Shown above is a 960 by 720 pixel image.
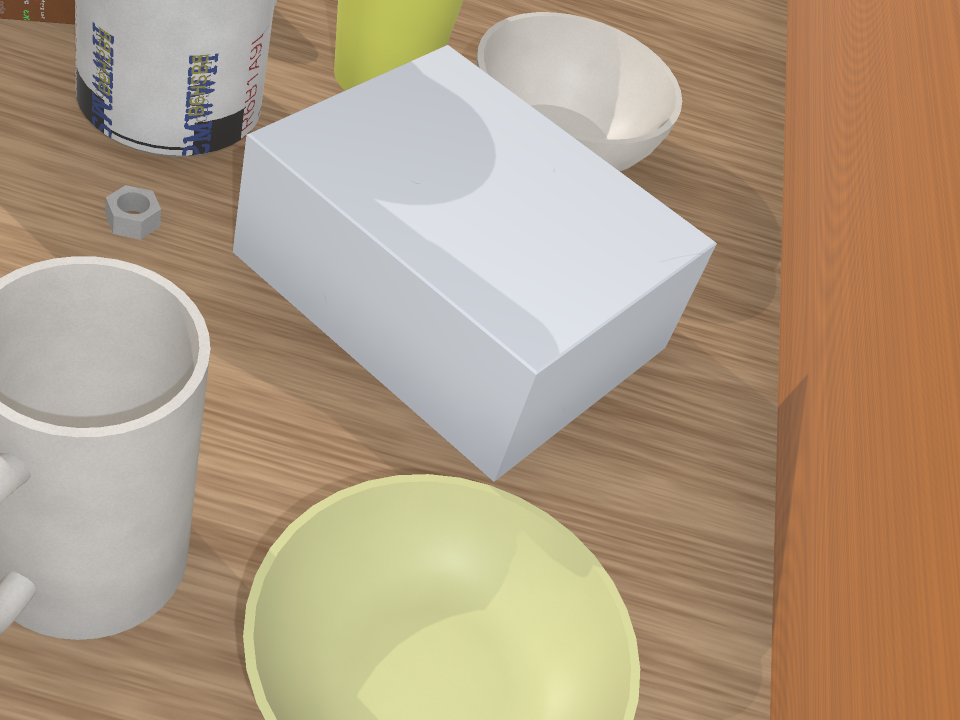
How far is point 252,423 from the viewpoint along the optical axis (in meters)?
0.472

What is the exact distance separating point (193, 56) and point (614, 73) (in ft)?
0.716

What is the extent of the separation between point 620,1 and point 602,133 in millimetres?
134

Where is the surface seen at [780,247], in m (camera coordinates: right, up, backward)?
(0.143, 0.054, -0.612)

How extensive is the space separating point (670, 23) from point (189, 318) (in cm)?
44.5

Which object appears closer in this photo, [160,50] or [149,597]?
[149,597]

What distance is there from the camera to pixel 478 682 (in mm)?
418

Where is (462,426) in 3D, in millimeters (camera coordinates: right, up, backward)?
(-6, -25, -476)

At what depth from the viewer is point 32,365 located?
387 mm

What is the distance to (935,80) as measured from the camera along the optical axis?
46.2 centimetres

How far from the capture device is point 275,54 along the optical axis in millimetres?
623

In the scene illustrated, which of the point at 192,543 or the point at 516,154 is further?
the point at 516,154

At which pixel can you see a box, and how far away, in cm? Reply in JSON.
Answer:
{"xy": [465, 252], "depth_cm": 46.5}

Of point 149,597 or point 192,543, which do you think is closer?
point 149,597

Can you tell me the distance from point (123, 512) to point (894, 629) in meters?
0.217

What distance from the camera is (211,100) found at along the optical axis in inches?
21.06

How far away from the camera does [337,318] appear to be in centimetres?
49.8

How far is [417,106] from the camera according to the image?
51.6cm
